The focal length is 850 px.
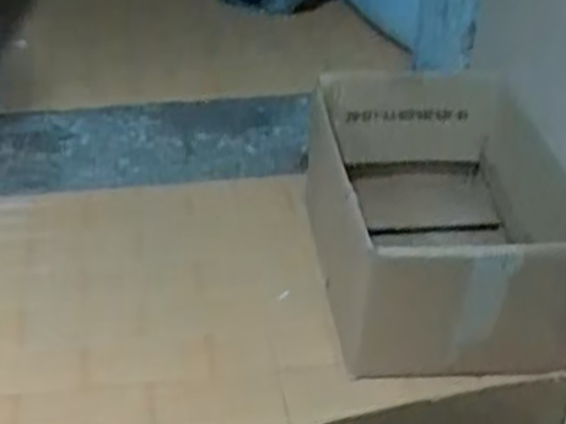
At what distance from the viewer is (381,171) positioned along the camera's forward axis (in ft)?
4.32

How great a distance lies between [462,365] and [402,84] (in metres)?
0.45

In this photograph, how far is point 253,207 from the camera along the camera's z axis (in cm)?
133.7

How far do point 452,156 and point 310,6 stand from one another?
686 millimetres

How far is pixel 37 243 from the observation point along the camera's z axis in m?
1.21

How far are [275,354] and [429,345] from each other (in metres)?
0.19

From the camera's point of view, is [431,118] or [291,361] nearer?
[291,361]

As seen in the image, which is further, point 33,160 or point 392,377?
point 33,160

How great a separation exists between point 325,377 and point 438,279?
19.7 cm

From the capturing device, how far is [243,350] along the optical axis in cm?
108.5

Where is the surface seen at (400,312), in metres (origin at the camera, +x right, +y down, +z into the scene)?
(0.141, 0.121, 1.021)

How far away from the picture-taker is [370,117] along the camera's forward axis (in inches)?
50.12

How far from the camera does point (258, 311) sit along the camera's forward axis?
113.6 cm

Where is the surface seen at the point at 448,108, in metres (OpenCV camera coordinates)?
(0.243, -0.151, 1.273)

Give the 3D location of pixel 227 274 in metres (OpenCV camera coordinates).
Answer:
(-0.077, 0.087, 1.176)

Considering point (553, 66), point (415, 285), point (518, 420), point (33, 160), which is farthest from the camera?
point (33, 160)

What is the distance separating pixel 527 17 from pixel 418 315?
0.48 metres

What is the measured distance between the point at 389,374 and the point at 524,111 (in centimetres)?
46.0

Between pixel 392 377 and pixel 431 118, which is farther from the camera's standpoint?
pixel 431 118

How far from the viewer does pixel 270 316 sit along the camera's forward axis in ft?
3.71

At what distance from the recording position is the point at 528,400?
764mm

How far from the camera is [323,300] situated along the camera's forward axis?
1159mm

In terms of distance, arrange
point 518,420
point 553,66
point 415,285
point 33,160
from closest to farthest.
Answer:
point 518,420 → point 415,285 → point 553,66 → point 33,160
